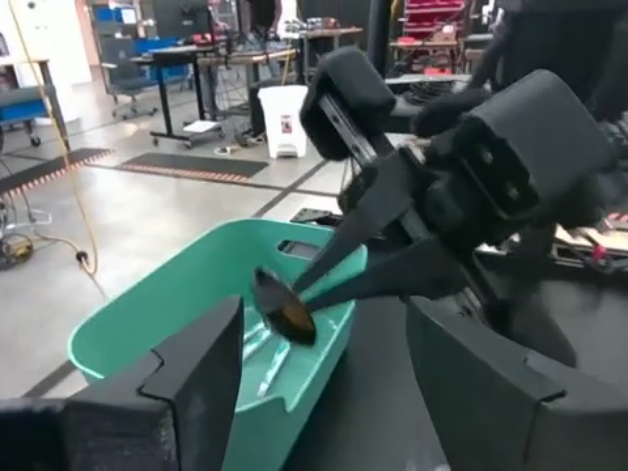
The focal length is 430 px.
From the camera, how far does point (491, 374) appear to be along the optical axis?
0.071 m

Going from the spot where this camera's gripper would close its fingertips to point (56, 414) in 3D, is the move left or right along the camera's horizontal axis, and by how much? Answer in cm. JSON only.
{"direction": "left", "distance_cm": 2.4}

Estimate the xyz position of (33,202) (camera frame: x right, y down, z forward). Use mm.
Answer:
(-2156, -257, 3101)

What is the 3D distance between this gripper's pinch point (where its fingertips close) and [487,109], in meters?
0.108

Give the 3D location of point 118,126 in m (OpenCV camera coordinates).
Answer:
(-2.439, -1.360, 5.120)

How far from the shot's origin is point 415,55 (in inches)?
212.05

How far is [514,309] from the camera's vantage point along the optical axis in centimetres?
20.1

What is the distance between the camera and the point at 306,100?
0.244m

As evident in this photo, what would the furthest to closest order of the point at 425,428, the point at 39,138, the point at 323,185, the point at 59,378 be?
the point at 39,138 > the point at 323,185 > the point at 59,378 > the point at 425,428

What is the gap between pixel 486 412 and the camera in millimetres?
72

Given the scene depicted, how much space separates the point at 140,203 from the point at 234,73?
102.08 inches

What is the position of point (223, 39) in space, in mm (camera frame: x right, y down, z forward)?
(-965, -2060, 4411)

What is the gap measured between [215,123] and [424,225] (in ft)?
14.963

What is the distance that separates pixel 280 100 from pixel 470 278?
3672mm

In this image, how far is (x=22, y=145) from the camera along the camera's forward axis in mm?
4298

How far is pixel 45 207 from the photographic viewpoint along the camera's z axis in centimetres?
303.2

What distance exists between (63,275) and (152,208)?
90.7 cm

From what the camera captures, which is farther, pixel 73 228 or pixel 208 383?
pixel 73 228

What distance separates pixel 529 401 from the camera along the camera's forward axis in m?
0.062

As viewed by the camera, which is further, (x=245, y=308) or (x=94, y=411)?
(x=245, y=308)

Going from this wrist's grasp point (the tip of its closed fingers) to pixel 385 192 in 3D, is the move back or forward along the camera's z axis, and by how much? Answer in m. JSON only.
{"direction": "forward", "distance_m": 0.089}

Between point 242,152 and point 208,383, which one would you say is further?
point 242,152

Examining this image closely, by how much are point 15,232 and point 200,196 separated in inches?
49.02

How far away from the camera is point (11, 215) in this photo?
113.09 inches

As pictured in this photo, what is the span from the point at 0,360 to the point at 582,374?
2.115 metres

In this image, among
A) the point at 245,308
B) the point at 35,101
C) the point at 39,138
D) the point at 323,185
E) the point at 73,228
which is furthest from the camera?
the point at 39,138

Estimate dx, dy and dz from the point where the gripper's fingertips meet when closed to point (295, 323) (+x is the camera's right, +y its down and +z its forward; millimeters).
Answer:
(-10, 13, 47)
